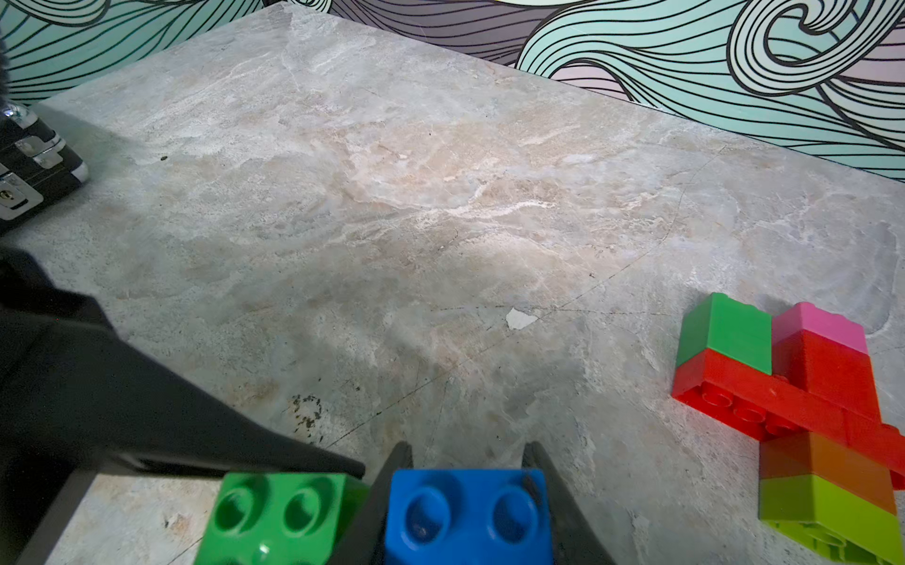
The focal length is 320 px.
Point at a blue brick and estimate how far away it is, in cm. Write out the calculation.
Location: (467, 519)
Edges: (387, 516), (550, 516)
Size in the image = 550 - 387 = 163 px
Physical size ≈ 3.0 cm
Distance from the camera = focal length · physical size / size in the image = 320 · 3.0 / 163 = 5.9 cm
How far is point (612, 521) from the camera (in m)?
0.155
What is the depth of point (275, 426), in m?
0.169
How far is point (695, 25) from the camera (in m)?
0.331
